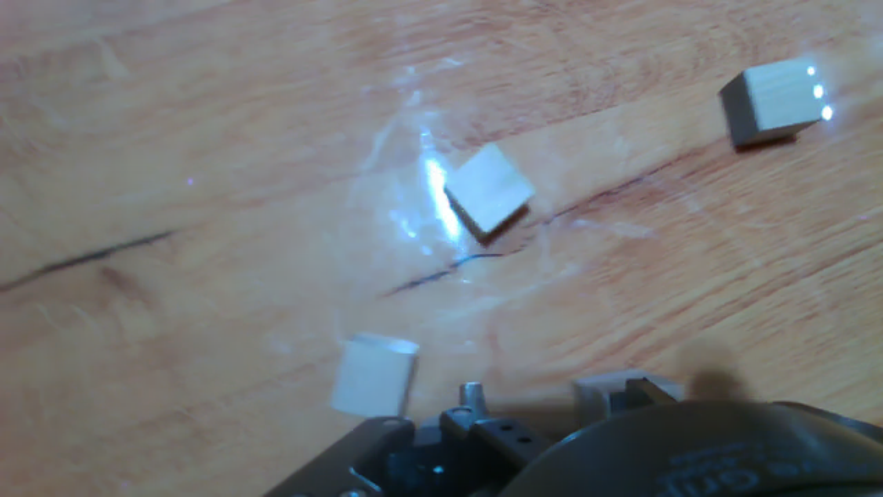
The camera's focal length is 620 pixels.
<question>If this photo were printed on thin paper and viewed through the back against a light, would the dark scratch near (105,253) appear to the right or left of the pale wood block near (489,188)?</question>
<answer>Right.</answer>
<question>If the camera photo were rotated 180 degrees, which side of the dark scratch would the pale wood block near (489,188) appear on: left or right?</question>
<answer>Left.</answer>
<question>If a level laser beam moves downward across the image from its top, which of the small pale block near (369,395) or the dark scratch does it cross first?</question>
<answer>The dark scratch.</answer>
